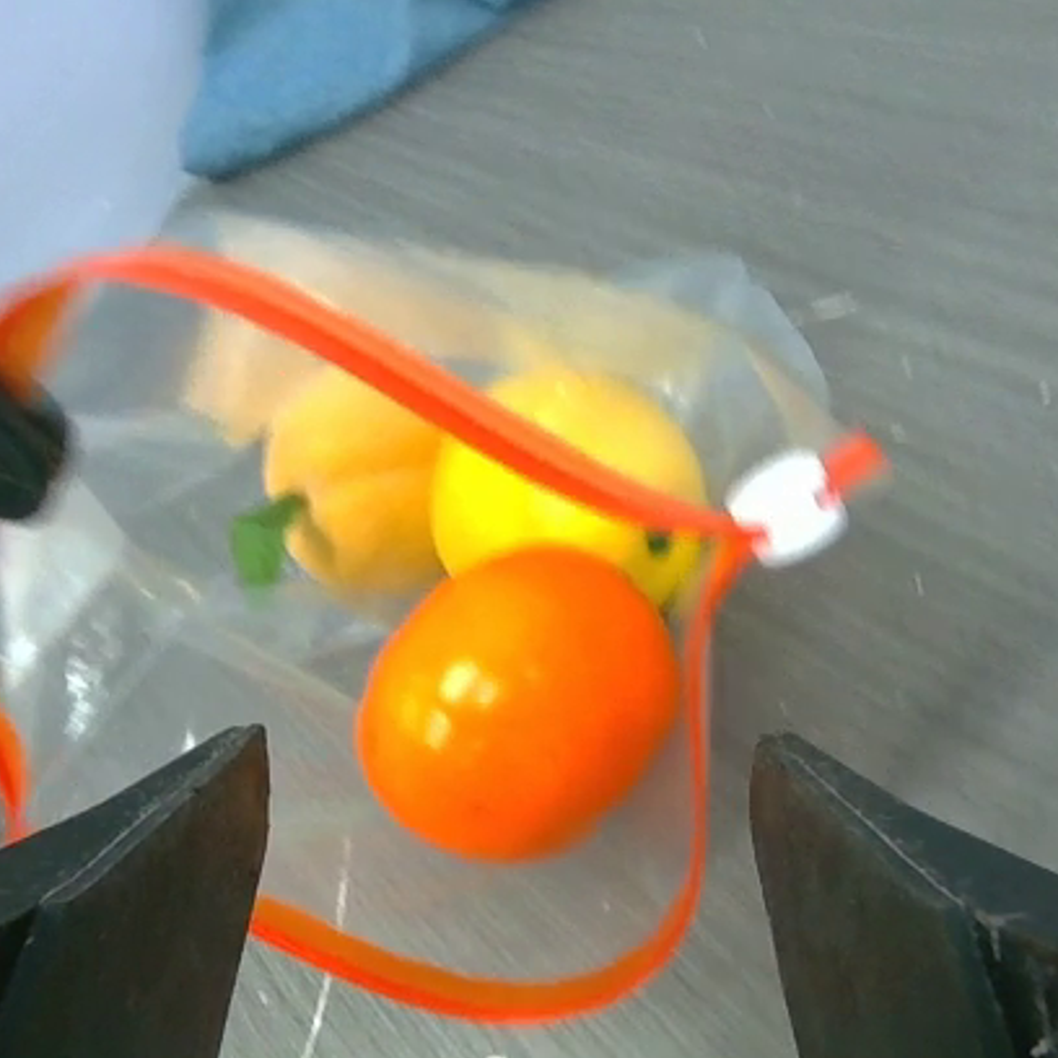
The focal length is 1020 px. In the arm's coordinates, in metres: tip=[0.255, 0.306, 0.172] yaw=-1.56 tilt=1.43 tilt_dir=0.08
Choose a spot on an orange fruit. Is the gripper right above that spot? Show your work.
Orange fruit: at (519, 704)
Going straight down, the gripper lands at: (781, 966)
Offset right in the image ≈ -0.023 m
Offset up in the image ≈ 0.034 m
Image right, in the arm's axes = (cos(yaw), sin(yaw)) = (cos(-1.56), sin(-1.56)) = (0.011, -1.000)
Image up, in the arm's axes = (-sin(yaw), cos(yaw)) = (1.000, 0.011)
Move = offset right × image right + offset up × image up = -0.023 × (0.011, -1.000) + 0.034 × (1.000, 0.011) = (0.034, 0.023) m
Goal = tip + move = (0.255, 0.306) + (0.034, 0.023) = (0.289, 0.329) m
Distance to move = √(0.034² + 0.023²) = 0.041 m
Lined up (within 0.02 m)? 0.041 ≥ 0.02, so no
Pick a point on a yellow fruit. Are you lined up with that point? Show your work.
Yellow fruit: at (628, 444)
Going straight down, the gripper lands at: (781, 966)
Offset right in the image ≈ -0.008 m
Offset up in the image ≈ 0.128 m
Image right, in the arm's axes = (cos(yaw), sin(yaw)) = (cos(-1.56), sin(-1.56)) = (0.011, -1.000)
Image up, in the arm's axes = (-sin(yaw), cos(yaw)) = (1.000, 0.011)
Move = offset right × image right + offset up × image up = -0.008 × (0.011, -1.000) + 0.128 × (1.000, 0.011) = (0.128, 0.009) m
Goal = tip + move = (0.255, 0.306) + (0.128, 0.009) = (0.383, 0.315) m
Distance to move = √(0.128² + 0.009²) = 0.128 m
Lined up (within 0.02 m)? 0.128 ≥ 0.02, so no
